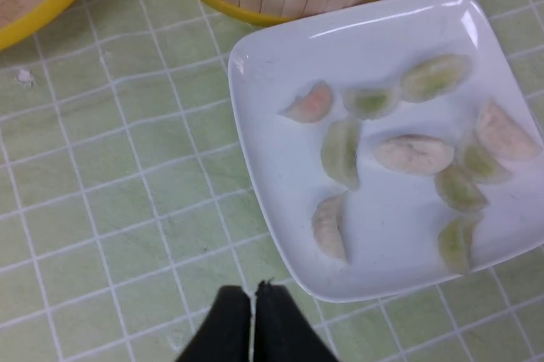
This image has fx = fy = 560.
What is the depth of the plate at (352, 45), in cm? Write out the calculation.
Actual size ≈ 23.6 cm
Edge pixels: (354, 7), (430, 283)
Size in the image = √((430 − 354)² + (283 − 7)²) = 286 px
Distance from the camera = focal length × actual size ÷ size in the image = 560 × 23.6 ÷ 286 = 46.2 cm
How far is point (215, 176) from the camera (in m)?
0.45
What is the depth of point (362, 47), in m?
0.48
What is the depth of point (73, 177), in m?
0.45
